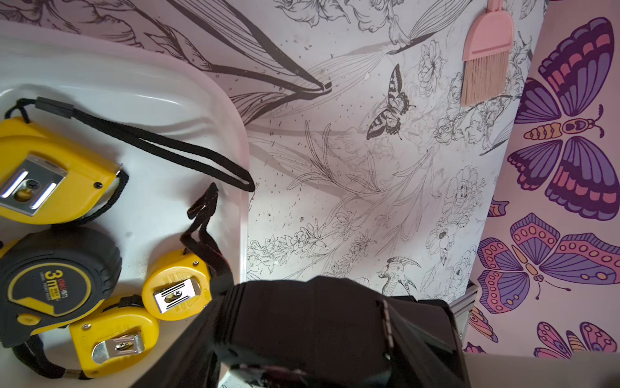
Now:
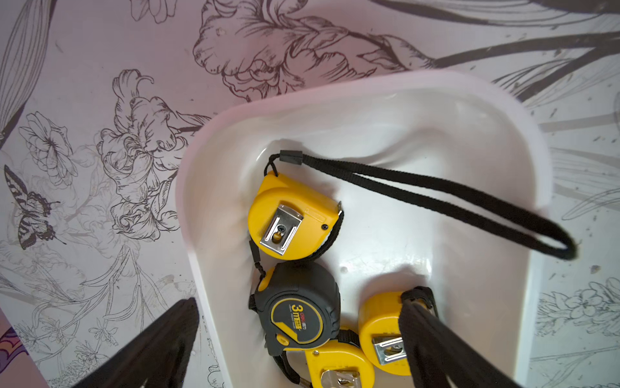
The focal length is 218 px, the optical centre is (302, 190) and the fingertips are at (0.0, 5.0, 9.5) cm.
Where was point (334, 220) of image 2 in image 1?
[111, 179]
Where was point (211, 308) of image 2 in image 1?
out of view
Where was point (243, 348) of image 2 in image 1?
out of view
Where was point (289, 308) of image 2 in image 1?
[41, 276]
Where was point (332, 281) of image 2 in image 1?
[110, 244]
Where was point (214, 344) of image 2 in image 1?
out of view
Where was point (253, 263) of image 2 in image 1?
out of view
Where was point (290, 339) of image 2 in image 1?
[42, 314]
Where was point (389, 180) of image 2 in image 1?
[171, 148]
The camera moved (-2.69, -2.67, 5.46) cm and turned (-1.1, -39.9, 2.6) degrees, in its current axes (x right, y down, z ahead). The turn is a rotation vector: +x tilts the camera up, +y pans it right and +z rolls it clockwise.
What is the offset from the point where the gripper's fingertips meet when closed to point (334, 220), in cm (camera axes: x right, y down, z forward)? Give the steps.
Match in image 1: (111, 179)
Lens distortion: small, but non-square pixels can throw off triangulation
Depth ≈ 14.5 cm
Right of the camera ≈ 2.1 cm
Down from the camera ≈ 1.8 cm
From the fingertips = (right, down, depth) − fingertips = (2.1, 1.8, 14.5) − (0.0, 5.0, 9.5) = (2.1, -3.2, 5.0) cm
Between the fingers? no
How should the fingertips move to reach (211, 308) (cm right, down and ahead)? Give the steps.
Match in image 1: out of view, so can't triangulate
Depth ≈ 13.6 cm
Right of the camera ≈ -5.7 cm
Down from the camera ≈ 6.9 cm
From the fingertips = (right, down, depth) − fingertips = (-5.7, 6.9, 13.6) − (0.0, 5.0, 9.5) = (-5.7, 1.9, 4.1) cm
Between the fingers? no
